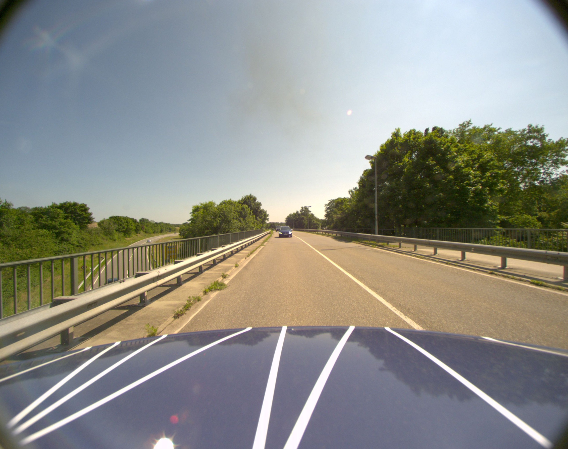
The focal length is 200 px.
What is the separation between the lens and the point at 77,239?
42.0 metres

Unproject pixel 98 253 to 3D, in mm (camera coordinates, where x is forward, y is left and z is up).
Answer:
(56671, 52937, -7640)

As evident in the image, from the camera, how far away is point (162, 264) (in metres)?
5.95

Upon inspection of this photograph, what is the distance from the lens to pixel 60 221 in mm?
39683

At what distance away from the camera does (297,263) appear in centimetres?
863

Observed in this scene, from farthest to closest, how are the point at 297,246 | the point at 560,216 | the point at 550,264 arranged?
the point at 560,216 → the point at 297,246 → the point at 550,264

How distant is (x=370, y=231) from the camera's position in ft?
88.7

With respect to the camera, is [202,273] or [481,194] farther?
[481,194]

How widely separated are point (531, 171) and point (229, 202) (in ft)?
142

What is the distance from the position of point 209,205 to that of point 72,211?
43.2m

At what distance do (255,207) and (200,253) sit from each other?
3485 centimetres

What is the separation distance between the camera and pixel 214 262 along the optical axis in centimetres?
774

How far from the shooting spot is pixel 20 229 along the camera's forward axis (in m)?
24.3

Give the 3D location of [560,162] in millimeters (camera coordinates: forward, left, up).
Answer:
(25313, -34987, 8159)

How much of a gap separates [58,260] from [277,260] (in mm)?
44720

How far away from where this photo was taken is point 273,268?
783 cm

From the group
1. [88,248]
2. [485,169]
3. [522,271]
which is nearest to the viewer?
[522,271]

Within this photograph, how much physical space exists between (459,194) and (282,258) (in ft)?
51.6

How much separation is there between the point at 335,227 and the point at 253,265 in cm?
3655

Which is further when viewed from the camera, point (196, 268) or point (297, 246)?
point (297, 246)

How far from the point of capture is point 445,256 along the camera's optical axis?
351 inches

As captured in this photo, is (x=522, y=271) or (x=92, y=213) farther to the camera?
(x=92, y=213)

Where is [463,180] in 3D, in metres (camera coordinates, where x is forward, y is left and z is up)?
(16.52, -14.78, 3.83)
